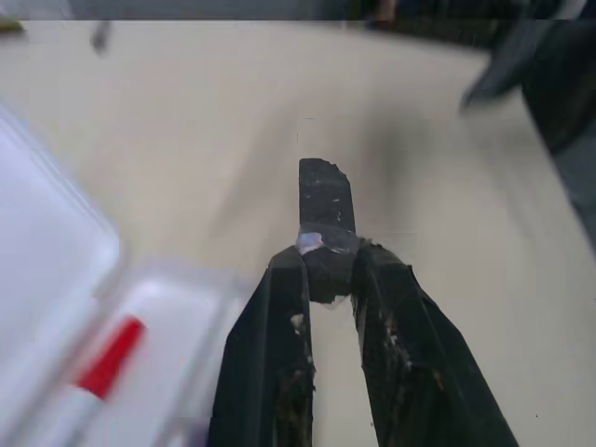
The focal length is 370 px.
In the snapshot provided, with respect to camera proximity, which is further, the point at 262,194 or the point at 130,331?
the point at 262,194

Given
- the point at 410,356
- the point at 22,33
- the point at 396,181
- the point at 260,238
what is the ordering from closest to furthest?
the point at 410,356
the point at 260,238
the point at 396,181
the point at 22,33

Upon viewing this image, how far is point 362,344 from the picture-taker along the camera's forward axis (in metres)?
0.08

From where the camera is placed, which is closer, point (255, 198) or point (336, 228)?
point (336, 228)

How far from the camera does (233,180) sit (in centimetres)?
23.8

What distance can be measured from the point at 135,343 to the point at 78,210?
0.202 feet

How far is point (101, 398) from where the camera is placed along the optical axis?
138 millimetres

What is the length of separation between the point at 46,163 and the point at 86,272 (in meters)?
0.05

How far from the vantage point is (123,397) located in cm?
14.2

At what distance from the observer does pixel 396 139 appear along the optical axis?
28.3 cm

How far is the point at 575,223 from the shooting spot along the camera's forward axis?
0.23 metres

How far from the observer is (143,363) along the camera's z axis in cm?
15.2

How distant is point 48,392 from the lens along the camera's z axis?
0.441 ft

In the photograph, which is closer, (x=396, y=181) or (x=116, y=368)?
(x=116, y=368)

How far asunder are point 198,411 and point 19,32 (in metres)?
0.45

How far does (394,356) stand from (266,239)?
0.15 meters

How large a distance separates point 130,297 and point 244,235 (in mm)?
66

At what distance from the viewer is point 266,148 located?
0.27m

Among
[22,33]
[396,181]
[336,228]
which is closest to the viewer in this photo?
[336,228]

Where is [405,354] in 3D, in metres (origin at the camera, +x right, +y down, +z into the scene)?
(0.018, 0.022, 0.061)

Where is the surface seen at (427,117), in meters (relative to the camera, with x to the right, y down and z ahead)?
(0.109, -0.091, 0.309)

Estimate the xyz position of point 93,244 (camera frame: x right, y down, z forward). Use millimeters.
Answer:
(-90, 9, 161)

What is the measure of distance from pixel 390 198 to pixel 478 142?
11.1 centimetres
